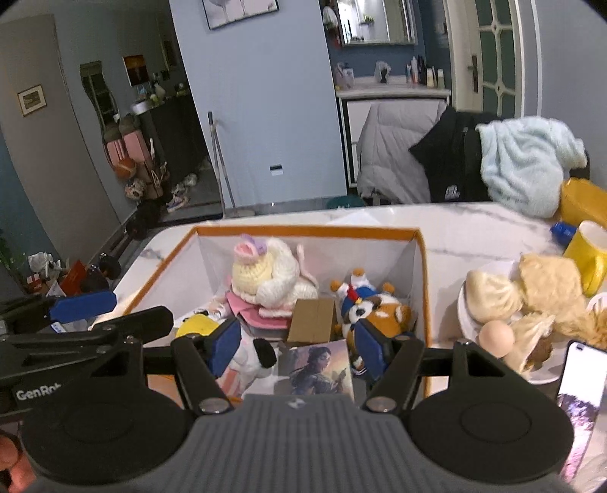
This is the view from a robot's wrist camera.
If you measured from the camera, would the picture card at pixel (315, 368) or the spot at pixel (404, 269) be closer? picture card at pixel (315, 368)
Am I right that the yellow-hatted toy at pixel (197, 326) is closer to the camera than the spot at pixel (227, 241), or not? Yes
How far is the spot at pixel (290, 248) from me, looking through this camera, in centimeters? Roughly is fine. 35
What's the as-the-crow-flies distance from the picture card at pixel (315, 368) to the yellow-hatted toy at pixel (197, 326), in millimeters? 120
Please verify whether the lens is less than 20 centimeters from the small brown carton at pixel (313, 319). No
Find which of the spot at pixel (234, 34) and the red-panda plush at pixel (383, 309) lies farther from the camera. spot at pixel (234, 34)
